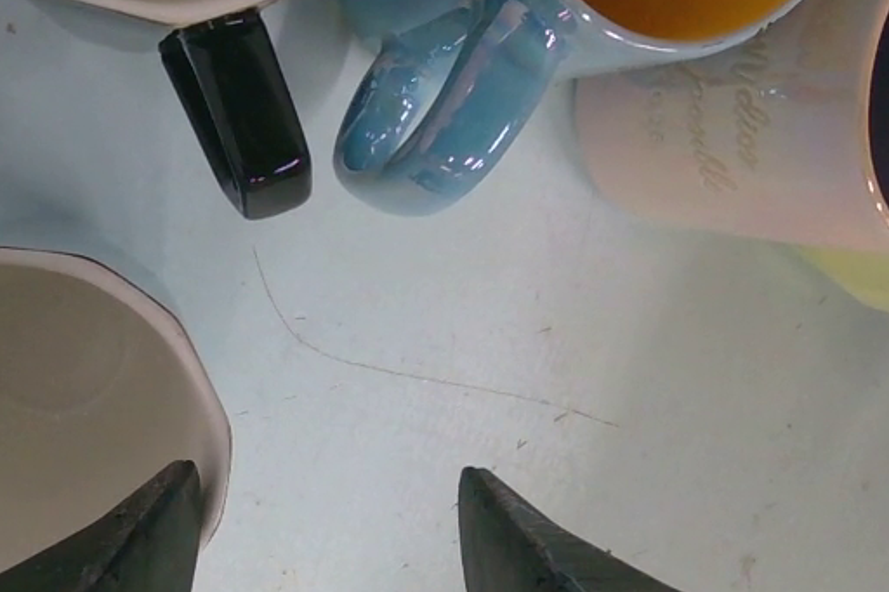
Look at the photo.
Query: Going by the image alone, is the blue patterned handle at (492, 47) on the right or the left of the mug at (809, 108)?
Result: left
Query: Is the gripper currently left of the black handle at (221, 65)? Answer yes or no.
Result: no
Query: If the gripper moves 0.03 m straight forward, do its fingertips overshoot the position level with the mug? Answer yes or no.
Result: no
